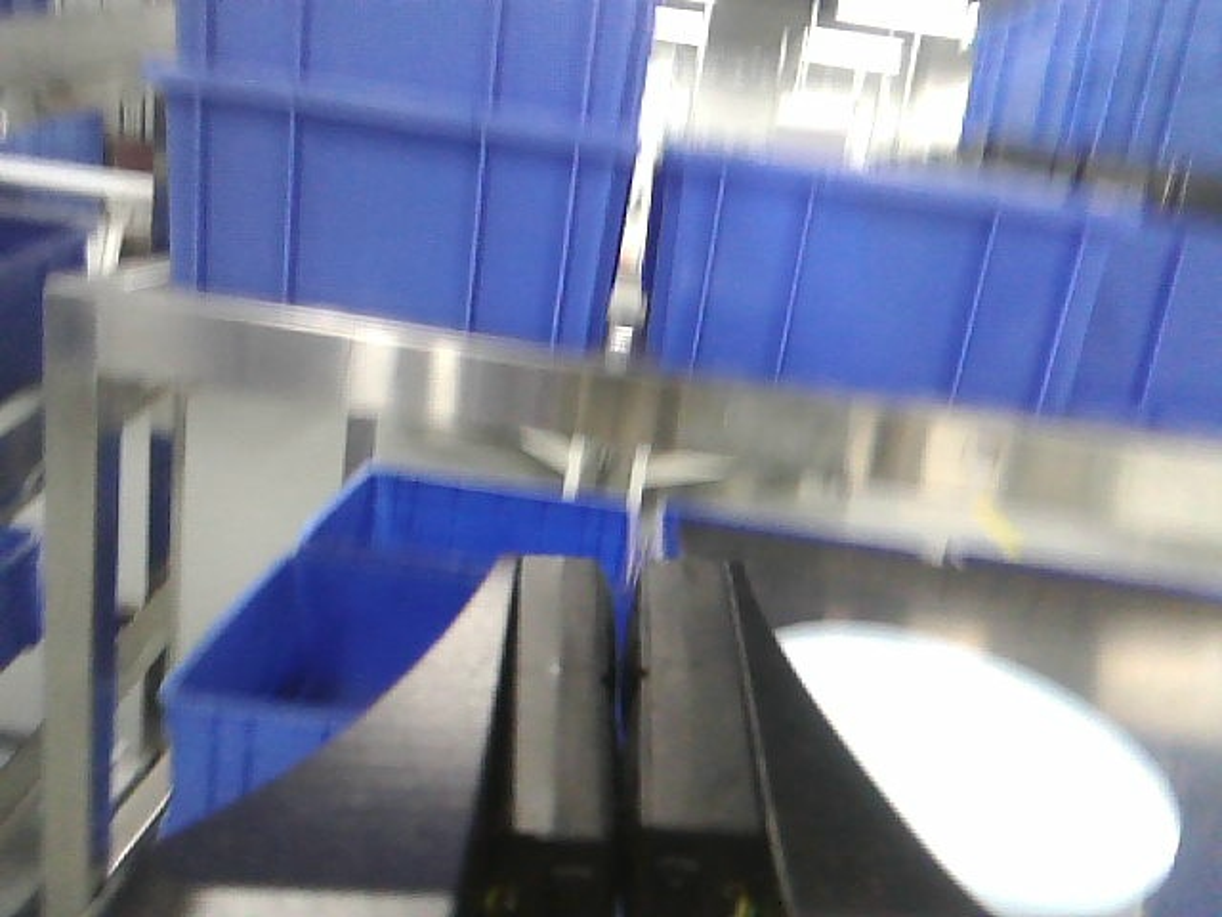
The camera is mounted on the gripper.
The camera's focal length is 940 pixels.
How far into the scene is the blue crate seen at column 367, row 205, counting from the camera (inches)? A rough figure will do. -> I'd say 26 inches.
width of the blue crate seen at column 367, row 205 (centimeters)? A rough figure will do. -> 15 centimeters, roughly.
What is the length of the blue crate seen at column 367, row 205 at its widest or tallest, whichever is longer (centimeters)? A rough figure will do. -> Around 31 centimeters, longest side.
